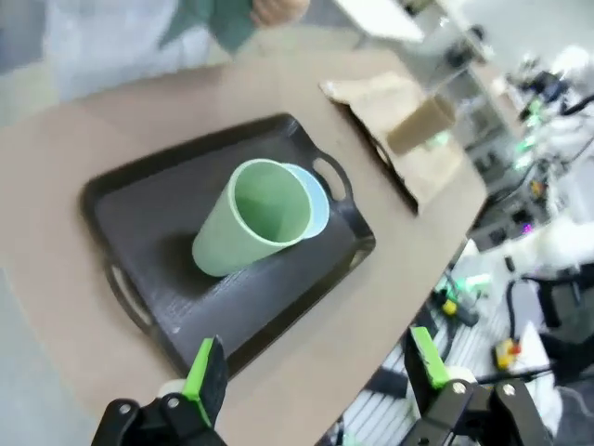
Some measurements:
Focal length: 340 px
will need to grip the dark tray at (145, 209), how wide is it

Roughly 290 mm

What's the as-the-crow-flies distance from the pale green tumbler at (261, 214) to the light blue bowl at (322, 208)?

Roughly 127 mm

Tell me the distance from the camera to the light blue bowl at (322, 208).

Roughly 487 mm

